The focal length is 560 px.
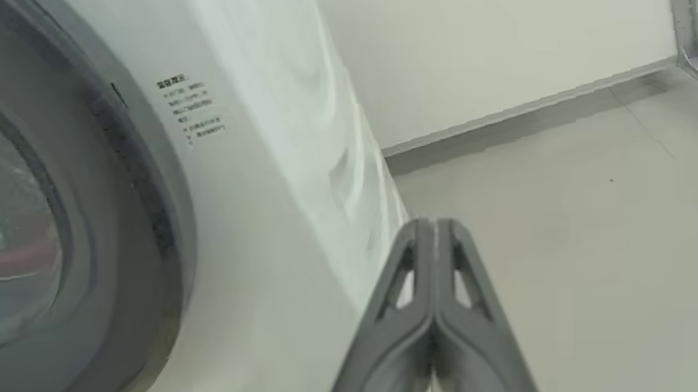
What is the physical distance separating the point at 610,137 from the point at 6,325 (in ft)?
3.037

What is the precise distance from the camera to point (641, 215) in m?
0.765

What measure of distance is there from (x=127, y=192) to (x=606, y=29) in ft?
2.807

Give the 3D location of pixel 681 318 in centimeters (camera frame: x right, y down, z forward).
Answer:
(38.0, 14.0, 59.5)

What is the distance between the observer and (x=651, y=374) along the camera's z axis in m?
0.552

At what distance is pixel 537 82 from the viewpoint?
991 millimetres

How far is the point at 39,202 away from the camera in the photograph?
0.471m

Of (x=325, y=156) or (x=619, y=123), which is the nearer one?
(x=325, y=156)

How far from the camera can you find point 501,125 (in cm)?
118.0

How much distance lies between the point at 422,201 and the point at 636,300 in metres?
0.473

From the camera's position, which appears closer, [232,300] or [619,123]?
[232,300]

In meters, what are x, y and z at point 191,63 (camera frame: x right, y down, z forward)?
(-0.102, -0.086, 0.383)

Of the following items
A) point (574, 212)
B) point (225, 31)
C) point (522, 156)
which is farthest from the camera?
point (522, 156)

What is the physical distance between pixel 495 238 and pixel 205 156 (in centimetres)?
57.1

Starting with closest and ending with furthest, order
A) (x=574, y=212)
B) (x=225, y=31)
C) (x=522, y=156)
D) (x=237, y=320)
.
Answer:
(x=225, y=31)
(x=237, y=320)
(x=574, y=212)
(x=522, y=156)

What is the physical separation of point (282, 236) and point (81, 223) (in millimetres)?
142

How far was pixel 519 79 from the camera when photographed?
3.253 ft

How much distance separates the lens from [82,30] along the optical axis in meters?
0.371

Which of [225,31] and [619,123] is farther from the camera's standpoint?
[619,123]

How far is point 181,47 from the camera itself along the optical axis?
37.9 cm

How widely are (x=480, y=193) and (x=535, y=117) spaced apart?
0.274 m

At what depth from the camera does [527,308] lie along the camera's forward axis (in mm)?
710

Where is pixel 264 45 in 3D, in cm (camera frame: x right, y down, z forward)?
(-6.9, -12.4, 47.8)
